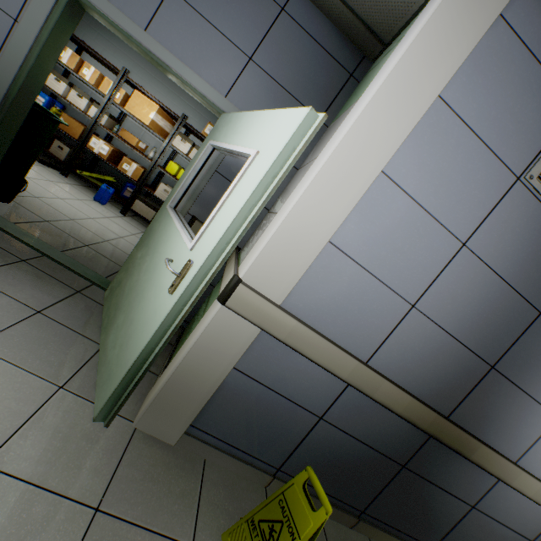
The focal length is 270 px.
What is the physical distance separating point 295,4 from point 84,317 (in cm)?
323

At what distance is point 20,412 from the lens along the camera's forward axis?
4.46 feet

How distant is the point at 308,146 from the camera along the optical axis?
264cm

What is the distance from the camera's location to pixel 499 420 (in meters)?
2.03

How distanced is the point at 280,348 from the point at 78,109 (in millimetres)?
5900

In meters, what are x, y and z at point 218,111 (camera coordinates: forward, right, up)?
(2.49, -0.48, 1.47)

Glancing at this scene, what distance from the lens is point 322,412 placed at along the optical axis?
6.05 feet

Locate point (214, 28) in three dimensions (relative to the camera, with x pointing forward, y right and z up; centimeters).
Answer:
(235, -49, 210)

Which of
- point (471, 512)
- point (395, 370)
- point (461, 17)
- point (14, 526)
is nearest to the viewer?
point (14, 526)

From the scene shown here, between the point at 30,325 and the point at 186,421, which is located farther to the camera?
the point at 30,325

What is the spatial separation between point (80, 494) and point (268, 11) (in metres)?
3.57

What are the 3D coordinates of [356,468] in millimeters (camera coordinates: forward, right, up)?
(1982, 629, -1453)

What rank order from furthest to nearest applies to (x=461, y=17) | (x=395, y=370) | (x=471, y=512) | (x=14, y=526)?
(x=471, y=512) > (x=395, y=370) > (x=461, y=17) > (x=14, y=526)

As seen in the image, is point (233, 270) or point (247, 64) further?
point (247, 64)

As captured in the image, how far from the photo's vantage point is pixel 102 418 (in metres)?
1.53

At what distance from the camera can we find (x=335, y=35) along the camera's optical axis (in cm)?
246

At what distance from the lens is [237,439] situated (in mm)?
1815

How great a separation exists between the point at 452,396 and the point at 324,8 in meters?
3.31

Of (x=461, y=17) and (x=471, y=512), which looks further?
(x=471, y=512)

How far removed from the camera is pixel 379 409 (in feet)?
6.20

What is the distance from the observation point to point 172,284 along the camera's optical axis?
1490 mm

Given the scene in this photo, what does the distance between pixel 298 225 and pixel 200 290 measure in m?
0.64

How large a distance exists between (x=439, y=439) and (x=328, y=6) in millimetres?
3551
